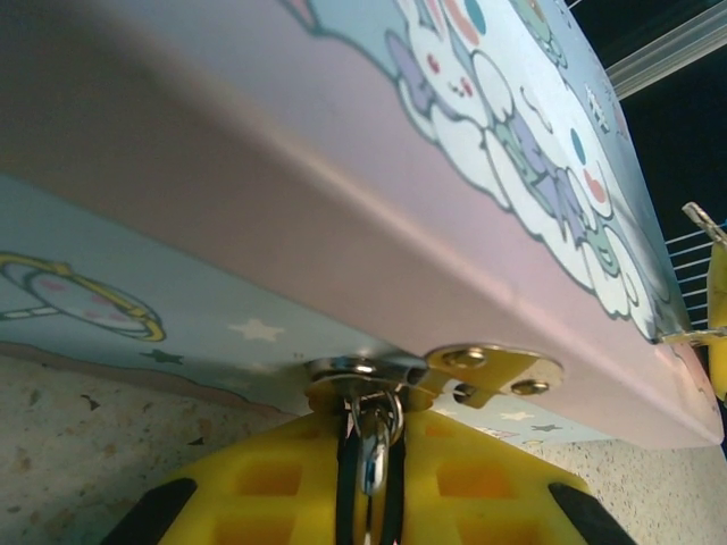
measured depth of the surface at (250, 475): 2.8 in
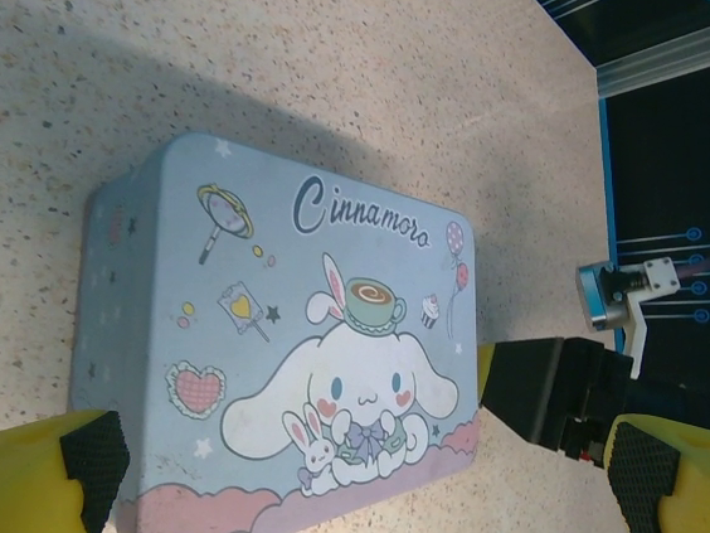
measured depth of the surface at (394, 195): 8.6 in
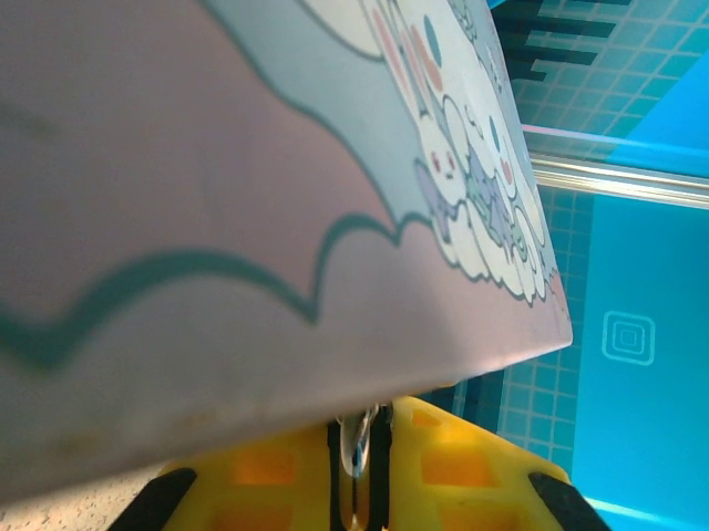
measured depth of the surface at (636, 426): 24.7 in
